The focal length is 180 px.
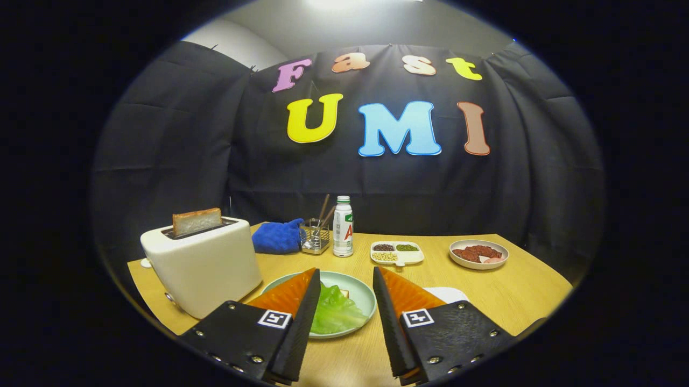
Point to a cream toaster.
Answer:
(207, 269)

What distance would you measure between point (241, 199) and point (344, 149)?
28.67 inches

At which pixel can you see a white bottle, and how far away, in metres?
(343,226), 0.503 metres

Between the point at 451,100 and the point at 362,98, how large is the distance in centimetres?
43.6

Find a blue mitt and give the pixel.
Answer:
(277,236)

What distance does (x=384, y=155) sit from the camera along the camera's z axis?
2.356 ft

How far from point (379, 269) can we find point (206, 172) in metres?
1.155

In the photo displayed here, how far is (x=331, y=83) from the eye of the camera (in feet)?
2.448

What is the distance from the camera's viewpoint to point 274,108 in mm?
840

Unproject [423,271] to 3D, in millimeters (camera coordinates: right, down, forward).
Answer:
(195, 216, 403)

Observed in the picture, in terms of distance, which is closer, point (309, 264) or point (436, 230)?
point (309, 264)

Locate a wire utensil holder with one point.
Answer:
(315, 236)

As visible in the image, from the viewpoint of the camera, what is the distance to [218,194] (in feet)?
3.007

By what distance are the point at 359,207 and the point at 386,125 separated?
0.437 metres

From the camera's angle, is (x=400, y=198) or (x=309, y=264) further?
(x=400, y=198)

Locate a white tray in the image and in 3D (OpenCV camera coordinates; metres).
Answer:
(450, 294), at (0.206, 0.221, 0.267)

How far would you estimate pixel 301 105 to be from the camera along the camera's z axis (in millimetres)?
796

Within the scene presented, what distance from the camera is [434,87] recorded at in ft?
2.004

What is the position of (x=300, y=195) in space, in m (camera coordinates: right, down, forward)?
(-0.242, -0.026, 0.840)

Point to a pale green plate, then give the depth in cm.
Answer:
(361,294), 30.7 cm

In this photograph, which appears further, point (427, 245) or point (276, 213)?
point (276, 213)

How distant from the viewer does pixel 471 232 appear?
0.664 meters

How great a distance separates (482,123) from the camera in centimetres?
57.4
